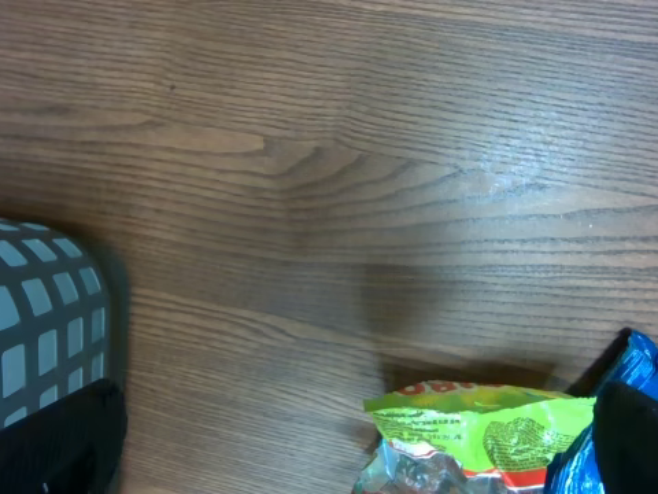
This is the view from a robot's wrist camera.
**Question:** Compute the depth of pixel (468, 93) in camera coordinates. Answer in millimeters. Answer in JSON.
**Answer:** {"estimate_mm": 278}

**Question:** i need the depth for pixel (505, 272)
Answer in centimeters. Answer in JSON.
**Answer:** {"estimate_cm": 28.9}

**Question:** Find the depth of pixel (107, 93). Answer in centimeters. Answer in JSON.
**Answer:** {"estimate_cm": 32.3}

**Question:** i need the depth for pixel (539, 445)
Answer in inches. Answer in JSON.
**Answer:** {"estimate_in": 10.3}

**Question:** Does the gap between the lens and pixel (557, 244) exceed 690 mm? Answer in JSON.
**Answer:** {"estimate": false}

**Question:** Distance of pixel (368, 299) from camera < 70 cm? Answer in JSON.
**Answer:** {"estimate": true}

